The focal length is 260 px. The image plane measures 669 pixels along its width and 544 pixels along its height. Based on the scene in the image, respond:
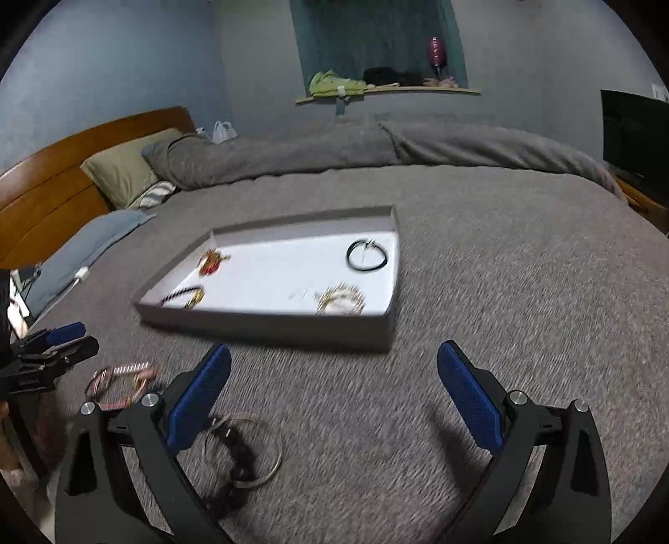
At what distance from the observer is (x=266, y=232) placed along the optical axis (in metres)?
0.365

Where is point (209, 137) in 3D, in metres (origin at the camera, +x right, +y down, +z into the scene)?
(-1.002, -1.121, 1.726)

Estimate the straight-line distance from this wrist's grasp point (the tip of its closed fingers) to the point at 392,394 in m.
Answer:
0.052

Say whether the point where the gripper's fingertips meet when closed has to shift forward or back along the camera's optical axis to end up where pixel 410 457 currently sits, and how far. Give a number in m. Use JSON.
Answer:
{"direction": "back", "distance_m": 0.026}

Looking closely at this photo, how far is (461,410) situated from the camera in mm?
81

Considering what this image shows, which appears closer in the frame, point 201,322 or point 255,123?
point 201,322

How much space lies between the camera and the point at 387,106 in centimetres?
181.4

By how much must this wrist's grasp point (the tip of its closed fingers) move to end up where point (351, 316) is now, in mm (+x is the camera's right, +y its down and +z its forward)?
(11, -10, 32)

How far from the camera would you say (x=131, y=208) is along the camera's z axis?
85.0 centimetres

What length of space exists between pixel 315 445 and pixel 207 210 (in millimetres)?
653

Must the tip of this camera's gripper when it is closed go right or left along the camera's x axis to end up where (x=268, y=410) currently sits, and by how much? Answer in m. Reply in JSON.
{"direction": "left", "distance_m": 0.042}

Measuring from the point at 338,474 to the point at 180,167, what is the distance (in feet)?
3.937

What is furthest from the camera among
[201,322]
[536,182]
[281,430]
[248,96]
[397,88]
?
[248,96]

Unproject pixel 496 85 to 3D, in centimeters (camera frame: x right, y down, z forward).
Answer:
(141.0, -160.4, 140.1)

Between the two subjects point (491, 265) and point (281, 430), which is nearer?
point (281, 430)

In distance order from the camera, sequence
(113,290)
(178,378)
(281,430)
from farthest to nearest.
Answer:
(113,290), (281,430), (178,378)

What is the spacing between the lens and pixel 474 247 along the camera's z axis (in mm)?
259

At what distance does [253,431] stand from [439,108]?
2.375m

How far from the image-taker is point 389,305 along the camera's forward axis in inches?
6.27

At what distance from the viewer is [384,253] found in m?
0.275

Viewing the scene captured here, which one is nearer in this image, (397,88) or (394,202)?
(394,202)

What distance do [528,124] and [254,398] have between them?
2653 mm

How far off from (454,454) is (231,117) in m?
2.681

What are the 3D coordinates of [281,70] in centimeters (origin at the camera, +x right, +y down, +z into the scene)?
(-44.8, -182.7, 174.7)

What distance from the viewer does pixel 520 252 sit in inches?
9.12

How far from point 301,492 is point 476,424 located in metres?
0.093

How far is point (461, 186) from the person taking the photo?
1.458ft
